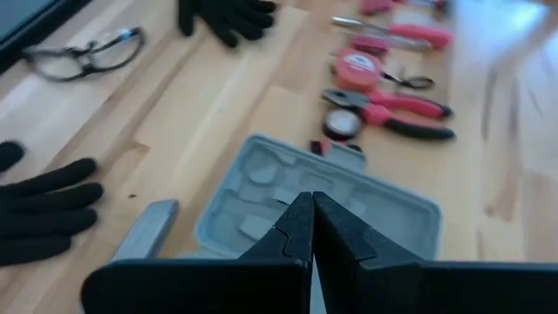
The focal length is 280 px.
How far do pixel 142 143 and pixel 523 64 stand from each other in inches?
20.74

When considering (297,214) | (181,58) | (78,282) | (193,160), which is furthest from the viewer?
(181,58)

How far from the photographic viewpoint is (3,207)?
255 millimetres

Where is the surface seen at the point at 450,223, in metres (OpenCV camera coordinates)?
(0.170, 0.064, 0.282)

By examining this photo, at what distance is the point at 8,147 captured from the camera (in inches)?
11.43

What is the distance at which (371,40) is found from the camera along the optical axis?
410 millimetres

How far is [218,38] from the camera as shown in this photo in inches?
15.45

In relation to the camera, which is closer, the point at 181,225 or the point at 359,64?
the point at 181,225

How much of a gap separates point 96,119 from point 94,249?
153 mm

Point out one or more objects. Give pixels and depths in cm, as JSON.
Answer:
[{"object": "case", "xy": [350, 196], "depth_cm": 28.7}]

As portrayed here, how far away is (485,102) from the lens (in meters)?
0.365

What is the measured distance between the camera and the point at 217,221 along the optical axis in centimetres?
27.0

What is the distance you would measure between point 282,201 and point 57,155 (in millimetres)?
249

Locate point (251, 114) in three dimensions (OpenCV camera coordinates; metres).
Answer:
(-0.036, -0.055, 0.340)

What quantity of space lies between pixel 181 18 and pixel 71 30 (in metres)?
0.156

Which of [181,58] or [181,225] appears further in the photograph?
[181,58]

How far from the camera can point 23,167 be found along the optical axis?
293mm

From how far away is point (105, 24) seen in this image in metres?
0.404
